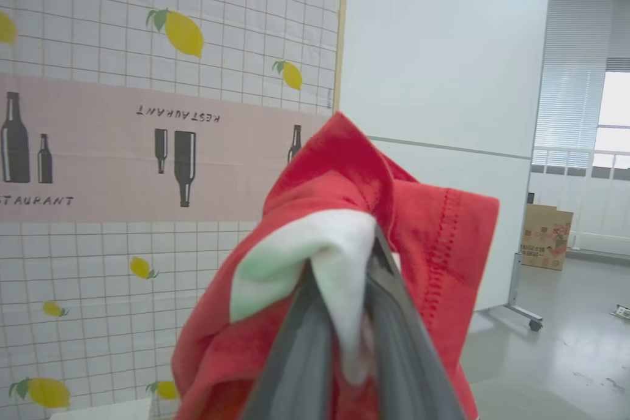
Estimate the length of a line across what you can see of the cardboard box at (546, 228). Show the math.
Physical size ≈ 49.0 cm
Edges: (540, 266), (550, 206)
Size in the image = √((550 - 540)² + (266 - 206)²) = 61 px
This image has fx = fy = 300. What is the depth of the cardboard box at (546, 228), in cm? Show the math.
Depth = focal length · physical size / size in the image = 300 · 49.0 / 61 = 241.0 cm
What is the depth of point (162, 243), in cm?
69.9
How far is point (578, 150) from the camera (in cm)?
283.1
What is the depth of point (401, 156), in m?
1.129
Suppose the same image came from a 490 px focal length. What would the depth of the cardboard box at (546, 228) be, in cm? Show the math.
Depth = focal length · physical size / size in the image = 490 · 49.0 / 61 = 393.6 cm
